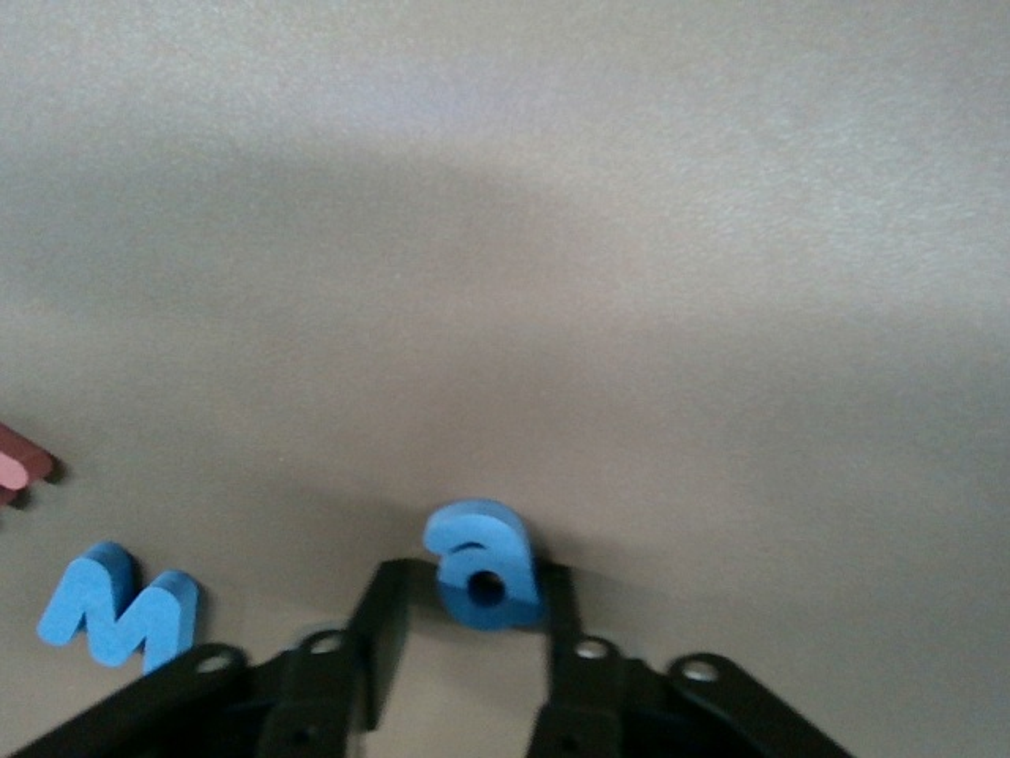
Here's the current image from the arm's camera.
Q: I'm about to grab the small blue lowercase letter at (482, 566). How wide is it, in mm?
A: about 24 millimeters
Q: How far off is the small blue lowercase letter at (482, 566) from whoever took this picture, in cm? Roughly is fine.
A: about 15 centimeters
